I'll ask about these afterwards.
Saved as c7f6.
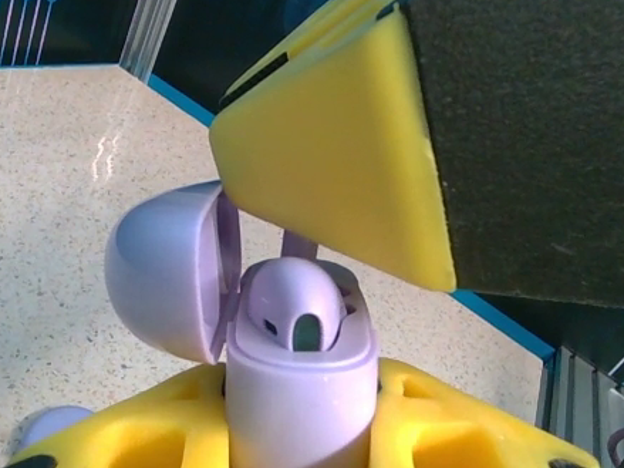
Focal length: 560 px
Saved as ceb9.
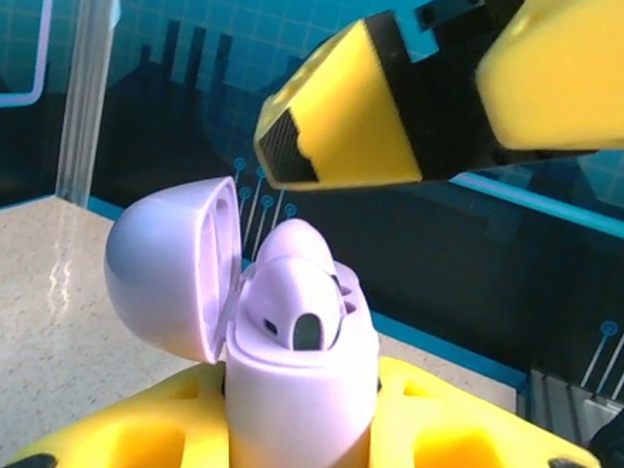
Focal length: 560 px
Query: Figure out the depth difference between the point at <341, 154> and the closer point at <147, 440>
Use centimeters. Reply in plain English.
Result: The point at <341, 154> is farther from the camera than the point at <147, 440> by 9.8 cm.
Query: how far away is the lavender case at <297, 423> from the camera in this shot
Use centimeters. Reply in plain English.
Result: The lavender case at <297, 423> sits 6.6 cm from the camera.
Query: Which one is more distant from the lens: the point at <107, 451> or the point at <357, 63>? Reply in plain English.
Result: Between the point at <107, 451> and the point at <357, 63>, the greater distance from the camera belongs to the point at <357, 63>.
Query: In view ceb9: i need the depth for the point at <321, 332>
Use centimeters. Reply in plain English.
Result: The camera is separated from the point at <321, 332> by 6.8 cm.
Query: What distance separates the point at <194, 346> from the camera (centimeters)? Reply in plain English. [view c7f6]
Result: The range from the camera to the point at <194, 346> is 7.1 cm.
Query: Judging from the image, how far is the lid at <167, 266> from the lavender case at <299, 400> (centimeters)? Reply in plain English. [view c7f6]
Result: The distance from the lid at <167, 266> to the lavender case at <299, 400> is 2.2 cm.
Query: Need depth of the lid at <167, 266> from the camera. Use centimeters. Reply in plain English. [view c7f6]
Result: In camera coordinates, the lid at <167, 266> has a depth of 6.7 cm.
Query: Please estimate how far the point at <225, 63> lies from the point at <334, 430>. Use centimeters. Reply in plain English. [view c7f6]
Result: The segment joining the point at <225, 63> and the point at <334, 430> has a length of 80.0 cm.
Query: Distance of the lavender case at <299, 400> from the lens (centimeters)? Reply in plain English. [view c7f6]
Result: Seen from the camera, the lavender case at <299, 400> lies at a depth of 6.5 cm.
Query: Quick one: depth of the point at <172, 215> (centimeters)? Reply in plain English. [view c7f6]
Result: From where the picture was taken, the point at <172, 215> is about 7.1 cm away.
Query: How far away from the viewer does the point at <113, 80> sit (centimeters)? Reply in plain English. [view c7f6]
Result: The point at <113, 80> appears at a camera distance of 75.5 cm.
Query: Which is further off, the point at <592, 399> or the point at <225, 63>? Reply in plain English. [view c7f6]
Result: Seen from the camera, of the point at <592, 399> and the point at <225, 63> the further one is the point at <225, 63>.
